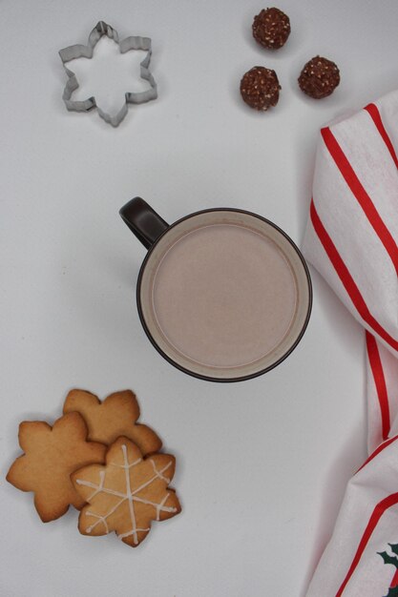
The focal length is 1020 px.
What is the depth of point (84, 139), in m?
0.636
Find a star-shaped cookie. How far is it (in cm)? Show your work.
Position in the image: (53, 463)
Opposite edges: (41, 519), (68, 414)
Span in pixels = sqrt((68 - 41)**2 + (519 - 414)**2) = 108 px
Real span ~ 6.4 cm
Depth = focal length * real span / span in pixels = 1020 * 6.4 / 108 = 60.4 cm
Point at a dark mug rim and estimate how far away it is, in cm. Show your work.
Position in the image: (208, 377)
Opposite edges: (214, 207), (233, 382)
Span in pixels = sqrt((233 - 214)**2 + (382 - 207)**2) = 176 px
Real span ~ 9.8 cm
Depth = focal length * real span / span in pixels = 1020 * 9.8 / 176 = 56.8 cm
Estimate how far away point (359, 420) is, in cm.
62.1
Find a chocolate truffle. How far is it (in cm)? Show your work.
Position in the image: (260, 88)
Opposite edges: (256, 67), (263, 111)
Span in pixels = sqrt((263 - 256)**2 + (111 - 67)**2) = 45 px
Real span ~ 2.7 cm
Depth = focal length * real span / span in pixels = 1020 * 2.7 / 45 = 61.2 cm
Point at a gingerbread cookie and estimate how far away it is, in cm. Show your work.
Position in the image: (126, 493)
Opposite edges: (78, 524), (175, 463)
Span in pixels = sqrt((175 - 78)**2 + (524 - 463)**2) = 115 px
Real span ~ 6.7 cm
Depth = focal length * real span / span in pixels = 1020 * 6.7 / 115 = 59.4 cm
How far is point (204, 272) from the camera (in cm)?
58.5
